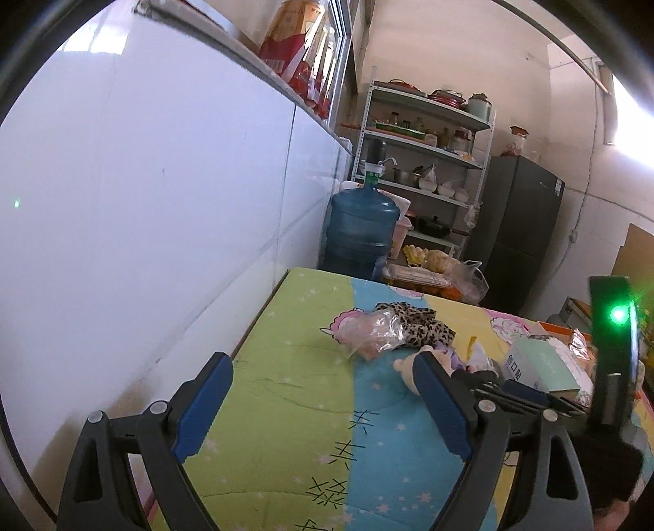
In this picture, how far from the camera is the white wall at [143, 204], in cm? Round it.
Around 9 centimeters
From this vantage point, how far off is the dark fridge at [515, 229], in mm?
Around 1487 millimeters
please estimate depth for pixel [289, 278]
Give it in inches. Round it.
Around 16 inches
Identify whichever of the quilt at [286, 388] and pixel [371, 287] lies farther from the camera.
Pixel [371, 287]
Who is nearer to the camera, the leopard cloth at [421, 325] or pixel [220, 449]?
Pixel [220, 449]
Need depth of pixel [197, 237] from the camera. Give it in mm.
Around 148 millimeters
